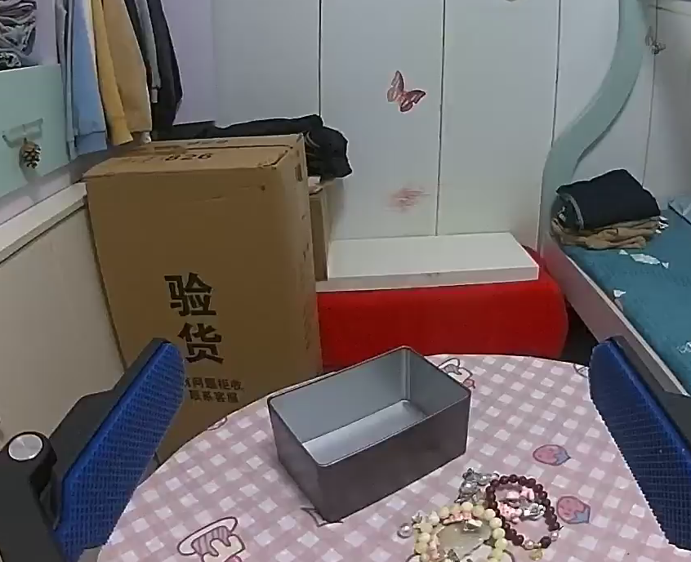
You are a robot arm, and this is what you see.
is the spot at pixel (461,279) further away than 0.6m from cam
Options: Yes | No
Yes

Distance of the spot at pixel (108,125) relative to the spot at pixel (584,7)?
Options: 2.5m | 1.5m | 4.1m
1.5m

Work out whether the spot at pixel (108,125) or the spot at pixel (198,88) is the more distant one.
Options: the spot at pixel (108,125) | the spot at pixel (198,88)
the spot at pixel (198,88)

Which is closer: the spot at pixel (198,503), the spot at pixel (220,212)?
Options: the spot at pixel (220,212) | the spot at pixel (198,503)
the spot at pixel (198,503)

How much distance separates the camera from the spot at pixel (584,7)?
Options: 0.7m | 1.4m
1.4m

